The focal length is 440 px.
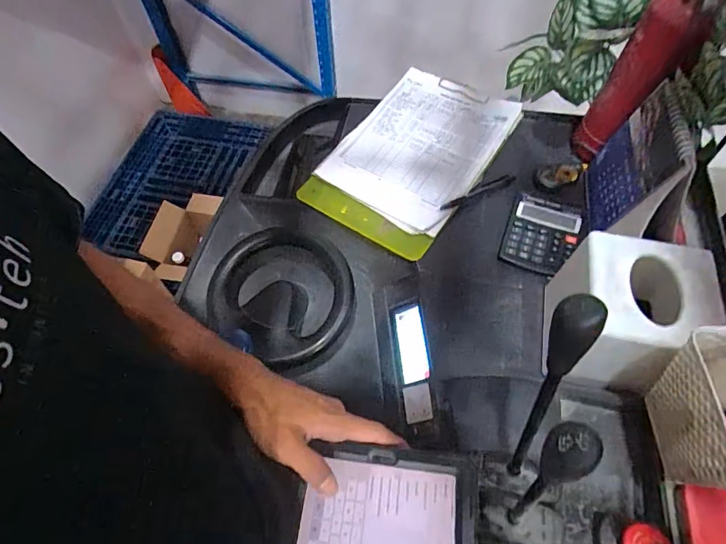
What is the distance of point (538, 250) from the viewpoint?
24.11 inches

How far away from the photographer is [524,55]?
70.3cm

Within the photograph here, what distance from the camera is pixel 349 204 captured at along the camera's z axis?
0.681 metres

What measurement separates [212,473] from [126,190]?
2355 millimetres

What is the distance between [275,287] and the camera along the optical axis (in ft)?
2.014

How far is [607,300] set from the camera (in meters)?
0.430

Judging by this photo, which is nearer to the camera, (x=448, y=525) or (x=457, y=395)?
(x=448, y=525)

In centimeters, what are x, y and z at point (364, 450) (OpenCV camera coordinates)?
(0.1, 17.1, 42.0)

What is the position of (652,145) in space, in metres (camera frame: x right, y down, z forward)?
(0.343, -0.151, 0.524)

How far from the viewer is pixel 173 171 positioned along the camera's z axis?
2.538 m

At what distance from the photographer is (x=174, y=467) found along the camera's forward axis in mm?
380

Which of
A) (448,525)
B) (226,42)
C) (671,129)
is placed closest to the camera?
(448,525)

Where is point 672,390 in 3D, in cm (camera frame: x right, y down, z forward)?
(27.5, 10.5, 39.4)

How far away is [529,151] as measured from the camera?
75.7 centimetres

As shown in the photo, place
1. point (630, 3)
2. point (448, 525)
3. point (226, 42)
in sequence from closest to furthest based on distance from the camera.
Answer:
point (448, 525), point (630, 3), point (226, 42)

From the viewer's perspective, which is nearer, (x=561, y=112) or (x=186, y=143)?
(x=561, y=112)

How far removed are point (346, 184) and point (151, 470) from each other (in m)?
0.475

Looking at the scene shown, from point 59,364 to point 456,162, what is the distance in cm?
58.4

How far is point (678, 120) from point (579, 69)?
0.599ft

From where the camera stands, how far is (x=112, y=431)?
1.209ft

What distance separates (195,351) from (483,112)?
0.612 metres

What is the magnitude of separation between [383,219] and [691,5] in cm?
43.5

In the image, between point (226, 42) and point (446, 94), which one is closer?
point (446, 94)
